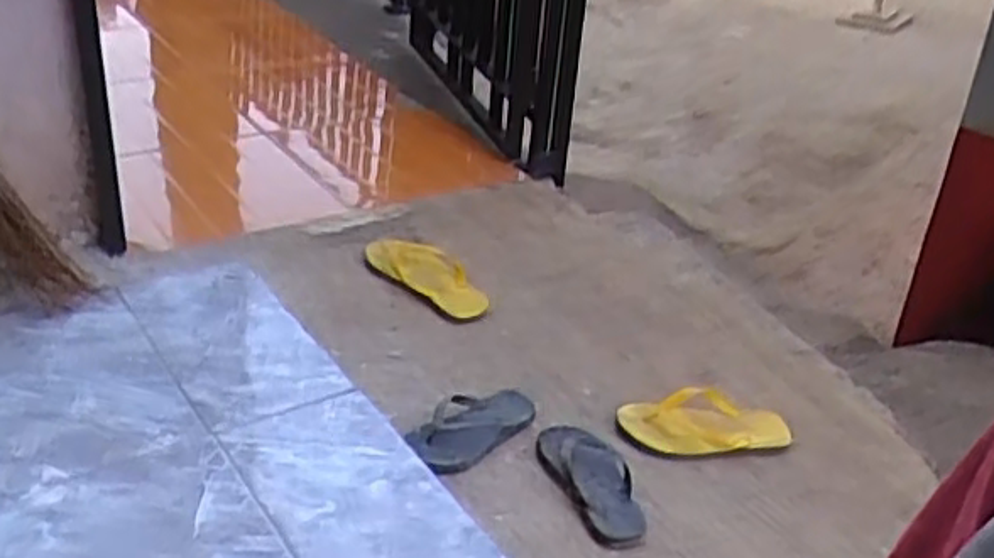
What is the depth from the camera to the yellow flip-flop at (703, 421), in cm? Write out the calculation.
Opposite edges: (617, 426), (778, 414)
Actual span parallel to the image plane ≈ 22.5 cm
Span in pixels = √((778 − 617)² + (426 − 414)²) = 161 px
Focal length ≈ 1000 px
Depth = focal length × actual span / span in pixels = 1000 × 22.5 / 161 = 139.8 cm
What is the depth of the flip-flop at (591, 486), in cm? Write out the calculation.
Opposite edges: (555, 425), (638, 542)
Actual span parallel to the image plane ≈ 18.3 cm
Span in pixels = √((638 − 555)² + (542 − 425)²) = 143 px
Depth = focal length × actual span / span in pixels = 1000 × 18.3 / 143 = 128.0 cm
